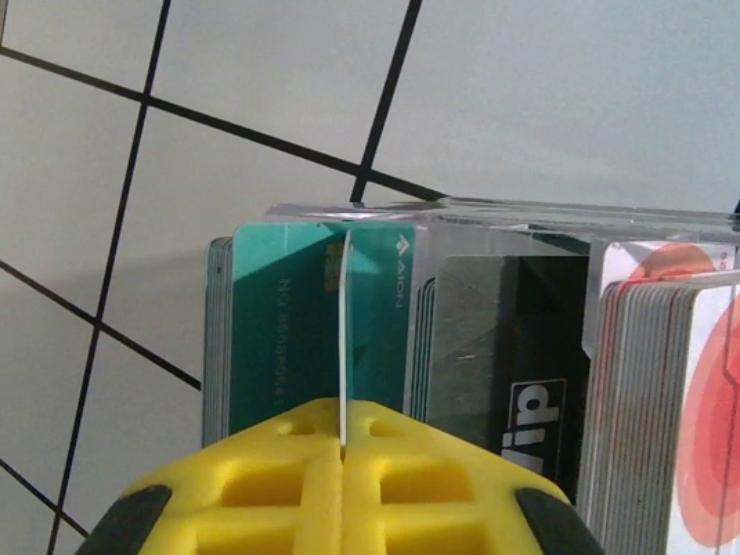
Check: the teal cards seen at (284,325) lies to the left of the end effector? Yes
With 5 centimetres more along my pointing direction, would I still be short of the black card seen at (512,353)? No
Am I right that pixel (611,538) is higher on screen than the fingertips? No.
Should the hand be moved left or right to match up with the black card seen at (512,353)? Hmm, right.
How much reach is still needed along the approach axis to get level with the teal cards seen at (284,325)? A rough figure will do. Looks like 2 centimetres.
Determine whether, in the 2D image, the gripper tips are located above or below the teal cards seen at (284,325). In the 2D image, the gripper tips are below the teal cards seen at (284,325).
